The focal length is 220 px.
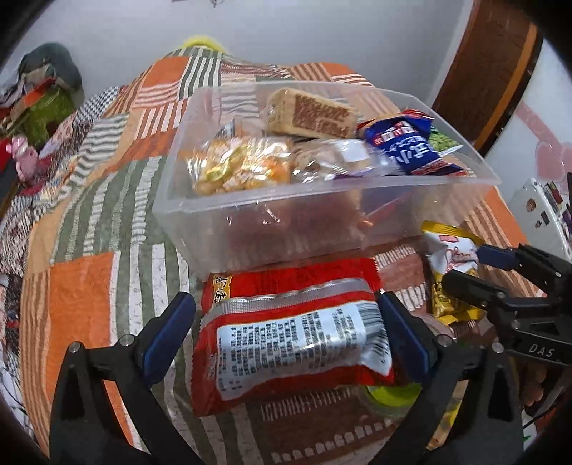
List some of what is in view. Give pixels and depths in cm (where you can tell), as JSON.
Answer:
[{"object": "red snack pack", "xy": [286, 340], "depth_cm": 8.7}, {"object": "green jelly cup", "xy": [393, 393], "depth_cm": 7.9}, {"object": "yellow-and-white snack pack", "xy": [450, 261], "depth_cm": 12.6}, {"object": "wafer block", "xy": [311, 114], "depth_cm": 15.7}, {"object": "clear plastic bin", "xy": [250, 229]}, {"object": "blue pack", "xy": [408, 143], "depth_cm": 12.8}]

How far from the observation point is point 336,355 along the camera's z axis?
3.27 inches

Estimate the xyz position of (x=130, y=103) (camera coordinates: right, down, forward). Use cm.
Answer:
(-37.7, -30.8, 36.1)

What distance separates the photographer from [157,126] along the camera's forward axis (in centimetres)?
34.8

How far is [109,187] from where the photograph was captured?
0.18 m

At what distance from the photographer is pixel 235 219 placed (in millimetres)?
94

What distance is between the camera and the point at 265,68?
1.855ft

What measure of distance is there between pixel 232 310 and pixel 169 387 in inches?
3.05

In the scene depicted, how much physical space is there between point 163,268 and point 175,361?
71mm

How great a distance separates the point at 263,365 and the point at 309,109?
0.17 metres

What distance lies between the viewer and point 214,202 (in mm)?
85

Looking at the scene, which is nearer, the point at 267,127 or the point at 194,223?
the point at 194,223

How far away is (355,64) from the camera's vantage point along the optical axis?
1267mm

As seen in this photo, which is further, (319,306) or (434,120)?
(434,120)

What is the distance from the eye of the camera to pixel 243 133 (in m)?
0.16

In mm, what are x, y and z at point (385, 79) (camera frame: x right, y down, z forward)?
(837, -1291, 1405)

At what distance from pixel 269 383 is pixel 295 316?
36mm

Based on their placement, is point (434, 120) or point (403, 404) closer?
point (403, 404)
